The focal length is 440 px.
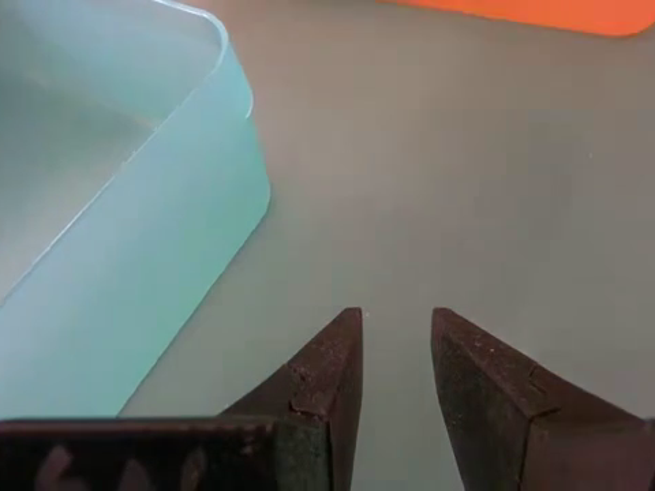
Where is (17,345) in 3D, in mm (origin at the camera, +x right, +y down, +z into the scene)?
(-64, 21, 95)

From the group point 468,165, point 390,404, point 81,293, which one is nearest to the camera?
point 81,293

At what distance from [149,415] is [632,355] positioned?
5.70 inches

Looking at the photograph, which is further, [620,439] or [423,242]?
[423,242]

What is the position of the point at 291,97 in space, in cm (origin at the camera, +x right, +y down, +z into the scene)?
(-1.5, -6.3, 18.9)

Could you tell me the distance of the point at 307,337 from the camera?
14.1cm

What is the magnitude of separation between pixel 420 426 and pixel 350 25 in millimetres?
173

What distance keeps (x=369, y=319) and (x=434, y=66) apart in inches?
4.39

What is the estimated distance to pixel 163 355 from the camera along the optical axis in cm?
14.8

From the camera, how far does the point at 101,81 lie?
0.206 meters

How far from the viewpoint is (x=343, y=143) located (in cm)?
17.2

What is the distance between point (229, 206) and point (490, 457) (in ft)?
0.335

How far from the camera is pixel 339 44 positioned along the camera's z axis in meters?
0.199

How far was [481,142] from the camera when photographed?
0.160m

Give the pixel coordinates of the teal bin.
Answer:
(81, 205)

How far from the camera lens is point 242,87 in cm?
12.1

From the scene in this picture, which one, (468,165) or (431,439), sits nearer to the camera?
(431,439)

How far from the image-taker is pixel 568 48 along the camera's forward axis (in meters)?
0.172
